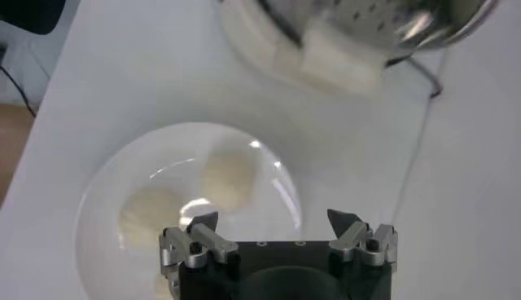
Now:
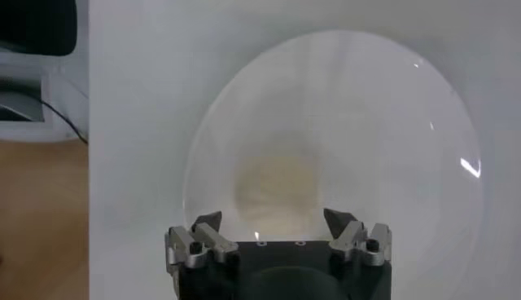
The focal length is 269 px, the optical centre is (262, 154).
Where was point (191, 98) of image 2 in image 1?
[113, 136]
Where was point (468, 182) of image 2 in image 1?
hidden
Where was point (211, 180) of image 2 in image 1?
[106, 196]
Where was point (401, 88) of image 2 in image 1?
[262, 172]
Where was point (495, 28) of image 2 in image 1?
[342, 149]
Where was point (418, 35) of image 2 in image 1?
[289, 139]
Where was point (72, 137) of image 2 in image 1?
[20, 104]
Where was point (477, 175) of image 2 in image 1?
hidden
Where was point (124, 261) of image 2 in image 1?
[20, 235]
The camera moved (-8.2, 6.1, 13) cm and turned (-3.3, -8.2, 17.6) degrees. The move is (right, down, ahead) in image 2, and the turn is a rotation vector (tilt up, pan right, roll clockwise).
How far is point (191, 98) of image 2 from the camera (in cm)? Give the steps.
In image 1: (113, 136)
Lens distortion: small
With the camera's turn undone = (113, 136) rotated by (3.3, 8.2, -17.6) degrees = (158, 160)
Disparity in y = 160 - 98 = 62 px
Pixels from centre = 160 - 154 = 6 px
Depth = (focal length × move down - pixels from centre × move ahead) / disparity = (269 × 6.1 - 6 × 13) / 62 = (1640.9 - 78) / 62 = 1562.9 / 62 = 25.2 cm
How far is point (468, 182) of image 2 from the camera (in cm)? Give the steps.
In image 1: hidden, so can't triangulate
Depth ≈ 29.2 cm
